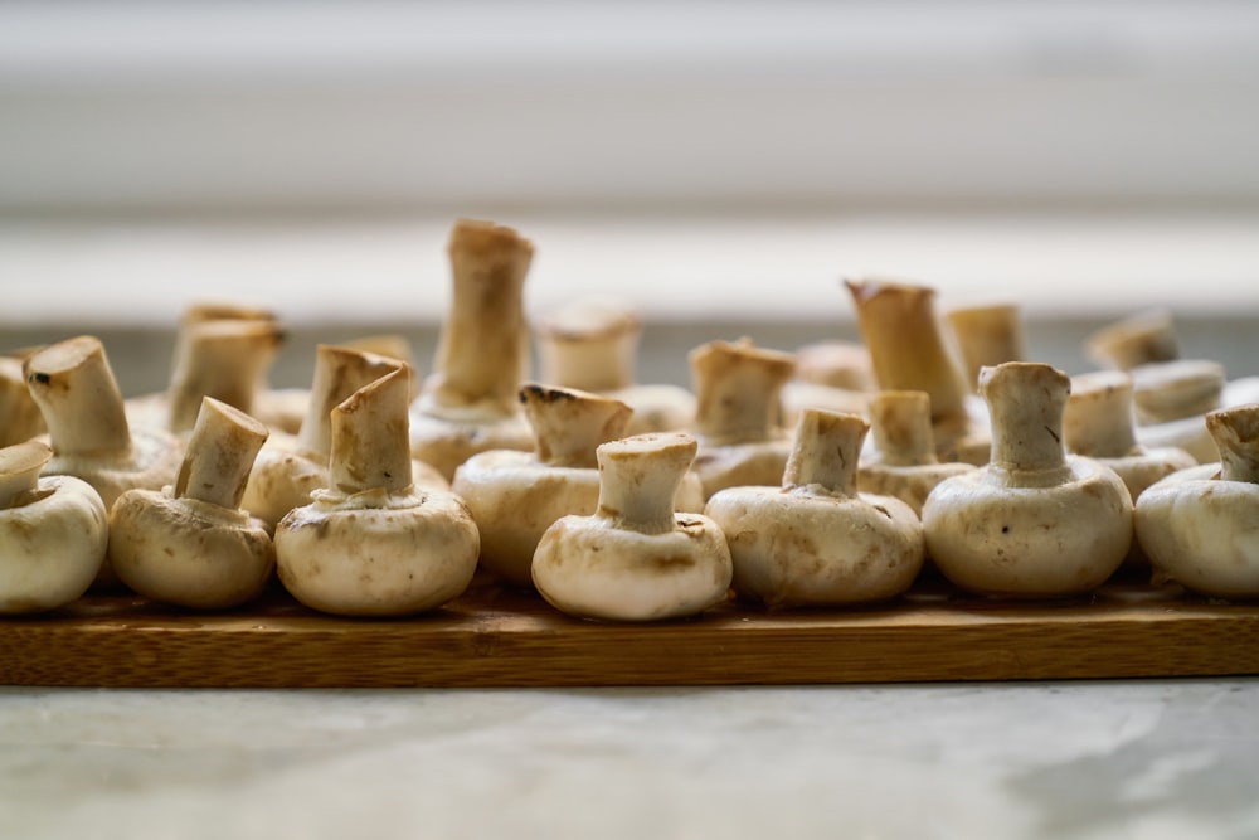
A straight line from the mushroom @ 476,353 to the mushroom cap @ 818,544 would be 111 mm long.
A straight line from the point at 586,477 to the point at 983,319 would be 118 mm long.
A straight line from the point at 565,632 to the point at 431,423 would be 97 mm long.
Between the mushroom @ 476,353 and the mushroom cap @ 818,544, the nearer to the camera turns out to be the mushroom cap.
